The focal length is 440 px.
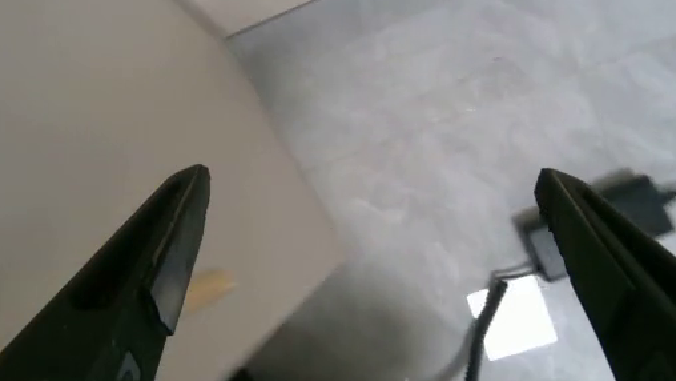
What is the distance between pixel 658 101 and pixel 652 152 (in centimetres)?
8.0

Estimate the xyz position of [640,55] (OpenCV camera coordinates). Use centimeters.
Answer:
(48.7, -21.7, 68.6)

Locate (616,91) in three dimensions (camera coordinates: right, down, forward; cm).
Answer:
(45.3, -16.1, 69.5)

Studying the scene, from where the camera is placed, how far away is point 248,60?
0.77 m

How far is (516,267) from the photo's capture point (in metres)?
0.74

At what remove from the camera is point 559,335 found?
74.4cm

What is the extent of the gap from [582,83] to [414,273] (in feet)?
1.38

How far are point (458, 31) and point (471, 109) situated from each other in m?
0.13

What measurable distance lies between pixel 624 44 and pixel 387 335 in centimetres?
62.0

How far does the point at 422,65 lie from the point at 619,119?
1.089ft

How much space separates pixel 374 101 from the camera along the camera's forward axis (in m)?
0.74

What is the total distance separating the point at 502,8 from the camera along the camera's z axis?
70.8cm

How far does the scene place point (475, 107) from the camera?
2.361 ft

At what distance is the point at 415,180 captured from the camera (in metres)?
0.74

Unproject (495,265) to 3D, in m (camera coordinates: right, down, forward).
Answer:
(0.269, 0.129, 0.736)

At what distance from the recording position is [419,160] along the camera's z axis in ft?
2.41

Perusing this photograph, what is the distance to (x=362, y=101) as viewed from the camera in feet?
2.43

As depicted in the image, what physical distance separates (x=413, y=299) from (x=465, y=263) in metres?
0.11
